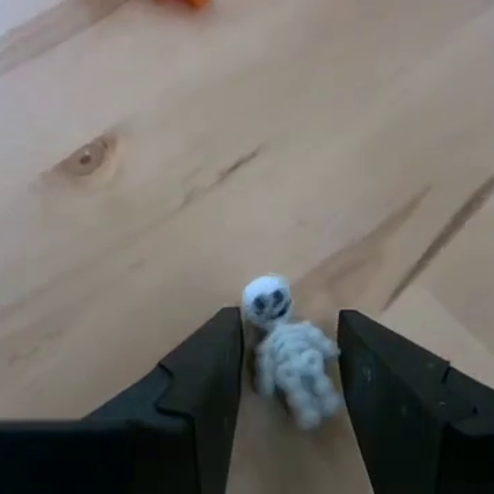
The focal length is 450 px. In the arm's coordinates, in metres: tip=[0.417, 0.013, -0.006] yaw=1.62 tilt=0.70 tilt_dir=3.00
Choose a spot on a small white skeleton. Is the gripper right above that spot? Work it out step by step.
Small white skeleton: pixel (290, 360)
Going straight down, the gripper lands at: (290, 328)
Offset right in the picture ≈ -0.002 m
Offset up in the picture ≈ -0.009 m
Picture right, in the arm's axes = (cos(yaw), sin(yaw)) = (cos(1.62), sin(1.62)) = (-0.049, 0.999)
Picture up, in the arm's axes = (-sin(yaw), cos(yaw)) = (-0.999, -0.049)
Move = offset right · picture right + offset up · picture up = -0.002 · (-0.049, 0.999) + (-0.009) · (-0.999, -0.049) = (0.009, -0.002) m
Target = tip + move = (0.417, 0.013) + (0.009, -0.002) = (0.426, 0.011) m
Length of the move = √(0.009² + (-0.002)²) = 0.009 m
Lined up (within 0.02 m)? 0.009 < 0.02, so yes
